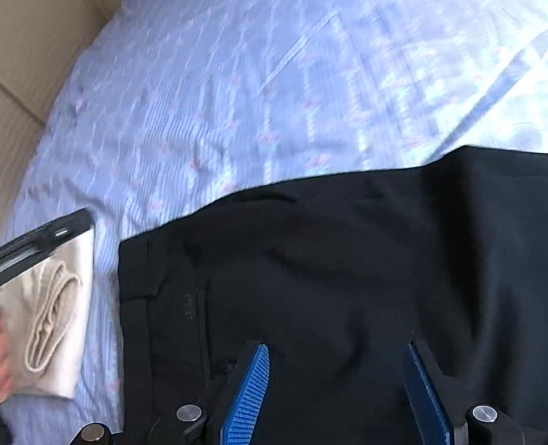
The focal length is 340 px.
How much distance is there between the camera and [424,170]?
0.909ft

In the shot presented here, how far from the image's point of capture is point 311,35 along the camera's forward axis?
1.461 ft

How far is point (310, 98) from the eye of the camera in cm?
38.0

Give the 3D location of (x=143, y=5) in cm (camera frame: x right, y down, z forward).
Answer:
(-43.9, -68.2, 86.0)

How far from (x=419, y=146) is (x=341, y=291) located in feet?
0.544

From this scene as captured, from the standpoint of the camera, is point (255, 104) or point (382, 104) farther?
point (255, 104)

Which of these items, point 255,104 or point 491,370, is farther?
point 255,104

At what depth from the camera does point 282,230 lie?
29.3 centimetres

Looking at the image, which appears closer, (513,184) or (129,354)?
(513,184)

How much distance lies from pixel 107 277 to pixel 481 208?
392mm

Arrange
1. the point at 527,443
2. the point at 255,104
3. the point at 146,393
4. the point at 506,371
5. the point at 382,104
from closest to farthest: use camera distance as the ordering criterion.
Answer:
the point at 527,443 → the point at 506,371 → the point at 146,393 → the point at 382,104 → the point at 255,104

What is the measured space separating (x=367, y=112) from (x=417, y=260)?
180 mm

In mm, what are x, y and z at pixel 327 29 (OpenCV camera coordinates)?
(66, -286, 442)

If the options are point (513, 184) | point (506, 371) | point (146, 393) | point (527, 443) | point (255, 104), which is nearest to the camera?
point (527, 443)

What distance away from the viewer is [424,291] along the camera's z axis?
0.754 feet

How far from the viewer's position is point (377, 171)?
292mm

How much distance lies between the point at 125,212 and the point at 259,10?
0.423 metres

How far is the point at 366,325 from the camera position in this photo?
9.26 inches

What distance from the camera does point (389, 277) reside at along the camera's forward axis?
24.5 centimetres

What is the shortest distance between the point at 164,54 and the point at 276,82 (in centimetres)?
31.4

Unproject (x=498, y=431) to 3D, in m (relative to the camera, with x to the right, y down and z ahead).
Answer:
(0.051, 0.049, 0.055)

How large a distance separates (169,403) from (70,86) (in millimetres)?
857

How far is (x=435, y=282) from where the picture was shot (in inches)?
9.01
